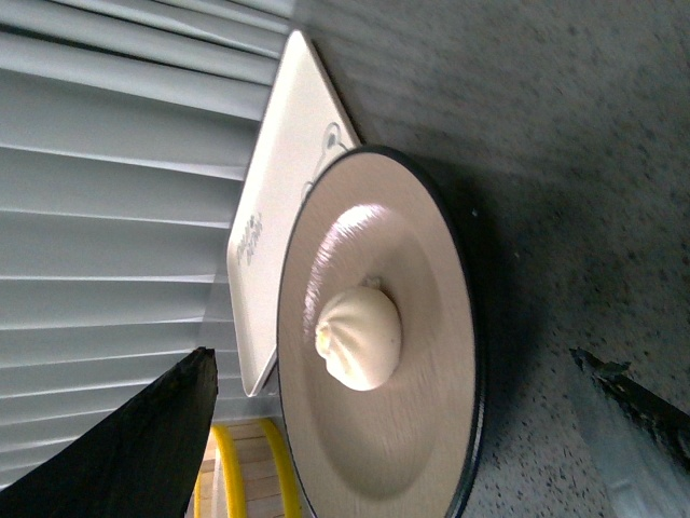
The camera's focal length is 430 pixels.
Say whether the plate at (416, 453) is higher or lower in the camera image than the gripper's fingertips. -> Lower
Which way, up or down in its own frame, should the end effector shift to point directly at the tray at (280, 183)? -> Down
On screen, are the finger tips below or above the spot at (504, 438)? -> Above
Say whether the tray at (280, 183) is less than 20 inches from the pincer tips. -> Yes
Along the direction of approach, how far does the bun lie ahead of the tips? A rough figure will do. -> 4 inches
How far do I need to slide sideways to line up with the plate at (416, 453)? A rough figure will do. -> 1 inch to the right
